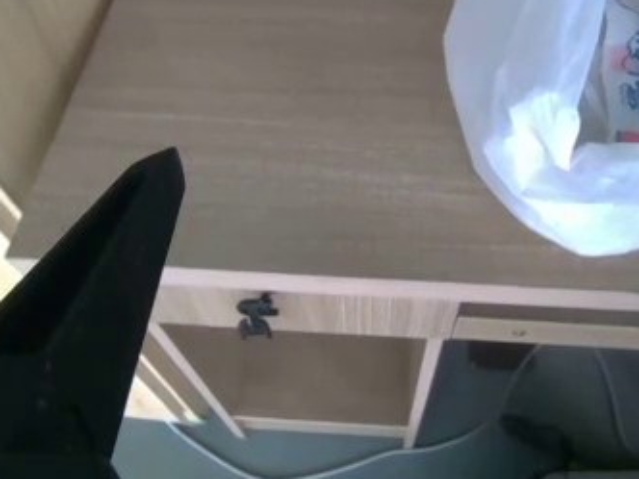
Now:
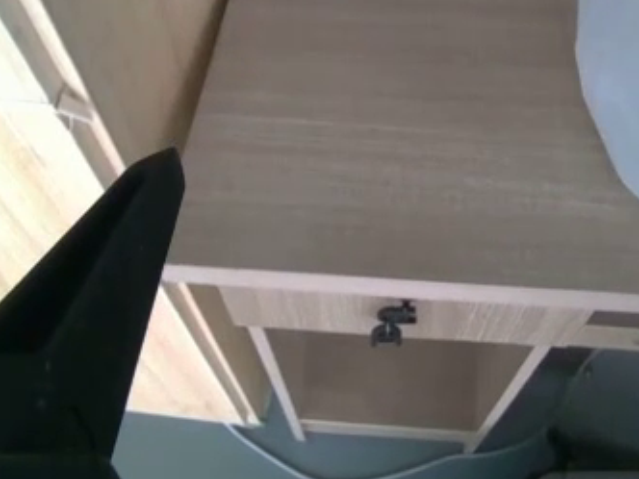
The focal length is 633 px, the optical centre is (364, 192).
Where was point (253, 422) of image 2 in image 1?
[192, 419]
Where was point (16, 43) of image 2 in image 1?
out of view
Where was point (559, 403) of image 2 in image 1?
[500, 398]
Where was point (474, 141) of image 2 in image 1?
[338, 133]
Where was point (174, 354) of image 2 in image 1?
hidden
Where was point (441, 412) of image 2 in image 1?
[376, 408]
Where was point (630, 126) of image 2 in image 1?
[473, 115]
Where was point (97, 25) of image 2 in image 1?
out of view
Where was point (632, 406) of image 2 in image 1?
[573, 401]
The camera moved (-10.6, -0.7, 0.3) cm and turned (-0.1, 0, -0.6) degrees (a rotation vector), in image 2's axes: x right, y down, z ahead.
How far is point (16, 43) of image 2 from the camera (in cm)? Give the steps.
In image 1: out of view, so can't triangulate
Estimated depth ≈ 32.4 cm
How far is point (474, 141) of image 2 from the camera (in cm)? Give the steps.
In image 1: (338, 133)
Lens distortion: small
With the camera's turn undone = (338, 133) rotated by (0.1, 0, 0.6) degrees = (339, 132)
Disparity in x = 339 - 474 = -135 px
Pixels from centre = 339 - 364 = -25 px
Depth = (focal length × move right - pixels from centre × move ahead) / disparity = (633 × (-10.6) - (-25) × 0.3) / (-135) = (-6709.8 - (-7.5)) / (-135) = -6702.3 / (-135) = 49.6 cm
